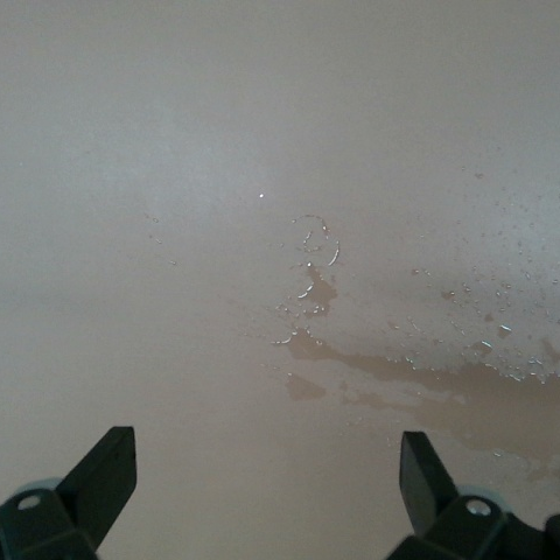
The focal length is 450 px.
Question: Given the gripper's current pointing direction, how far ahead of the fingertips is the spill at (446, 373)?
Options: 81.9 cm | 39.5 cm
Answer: 39.5 cm

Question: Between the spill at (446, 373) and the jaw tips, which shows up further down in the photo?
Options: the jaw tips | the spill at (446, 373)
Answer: the jaw tips

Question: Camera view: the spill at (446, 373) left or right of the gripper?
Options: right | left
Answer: right

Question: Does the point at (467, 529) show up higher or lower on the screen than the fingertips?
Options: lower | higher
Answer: lower

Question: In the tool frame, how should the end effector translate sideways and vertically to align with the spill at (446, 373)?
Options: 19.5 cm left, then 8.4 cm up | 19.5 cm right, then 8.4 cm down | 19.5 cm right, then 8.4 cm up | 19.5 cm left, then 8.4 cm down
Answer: 19.5 cm right, then 8.4 cm down

